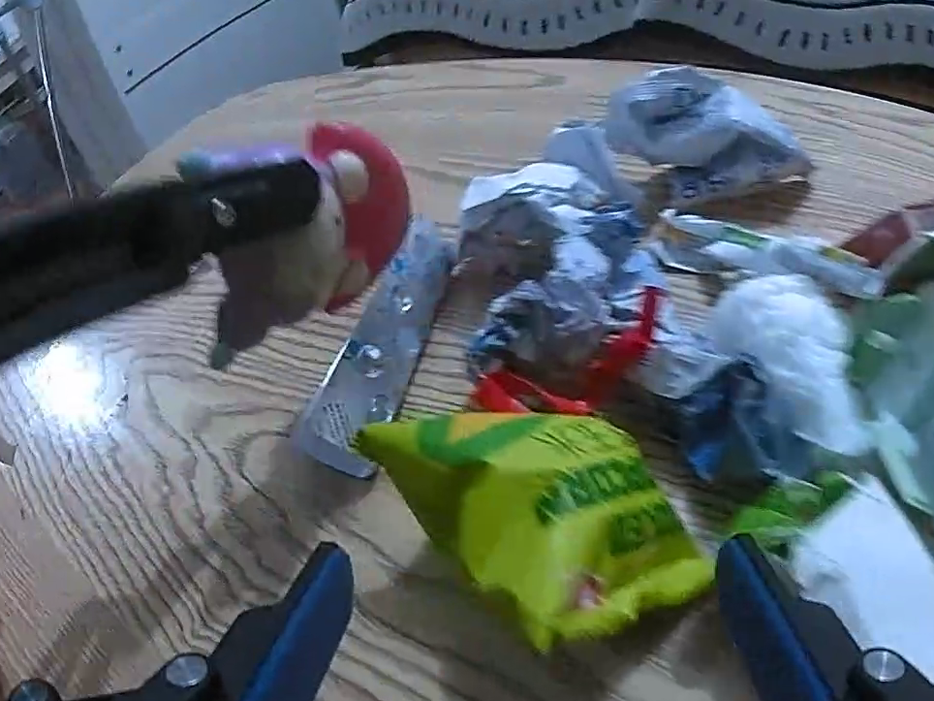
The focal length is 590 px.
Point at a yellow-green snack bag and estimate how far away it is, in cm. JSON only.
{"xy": [556, 518], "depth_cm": 12.4}
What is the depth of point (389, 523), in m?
0.19
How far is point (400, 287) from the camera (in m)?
0.24
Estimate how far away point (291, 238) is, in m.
0.14
